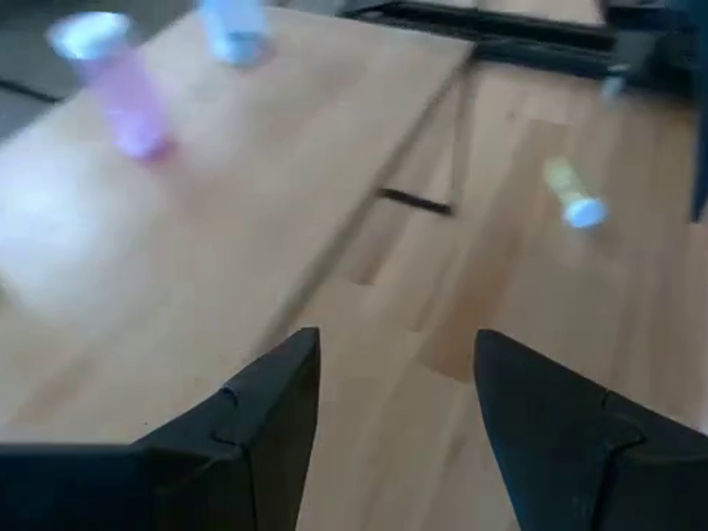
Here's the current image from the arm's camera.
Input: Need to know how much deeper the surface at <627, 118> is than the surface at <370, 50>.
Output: 16.5 centimeters
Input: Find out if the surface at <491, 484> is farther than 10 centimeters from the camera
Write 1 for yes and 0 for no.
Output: 1
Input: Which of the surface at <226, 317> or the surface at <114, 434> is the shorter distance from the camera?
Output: the surface at <114, 434>
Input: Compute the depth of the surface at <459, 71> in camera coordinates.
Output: 27.3 centimeters
